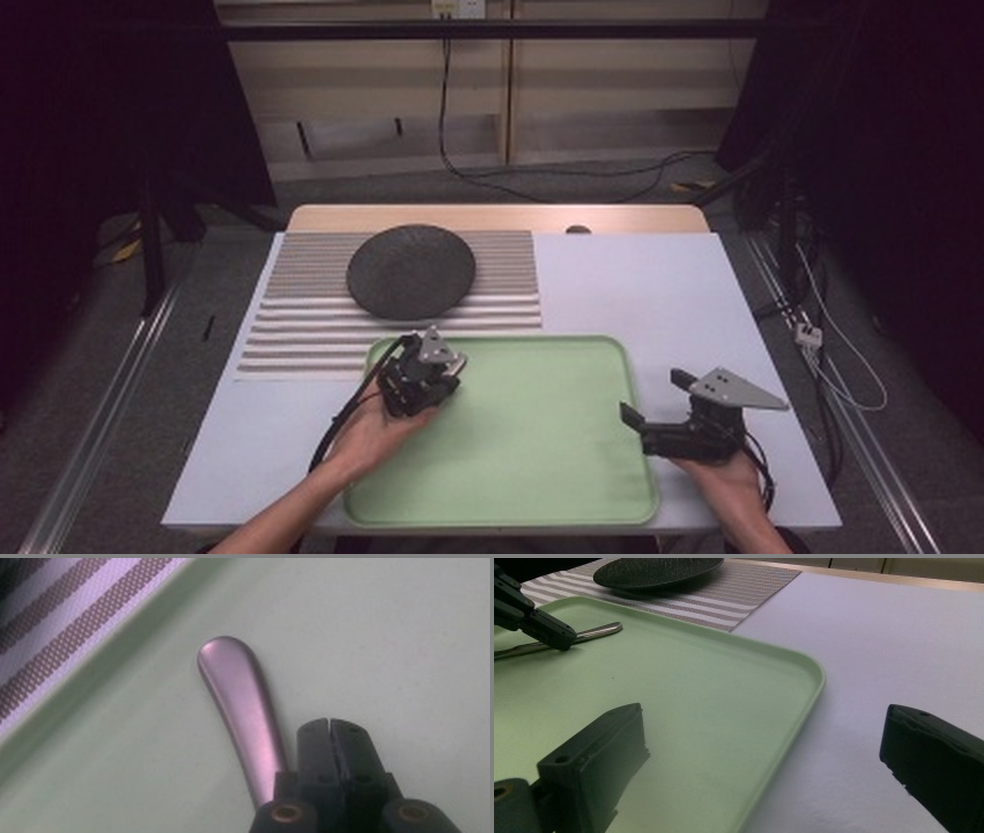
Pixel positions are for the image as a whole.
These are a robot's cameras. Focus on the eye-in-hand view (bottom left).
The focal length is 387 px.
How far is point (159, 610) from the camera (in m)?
0.132
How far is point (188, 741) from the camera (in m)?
0.120
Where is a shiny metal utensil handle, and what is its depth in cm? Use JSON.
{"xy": [242, 705], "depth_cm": 12.0}
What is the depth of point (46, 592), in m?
0.150
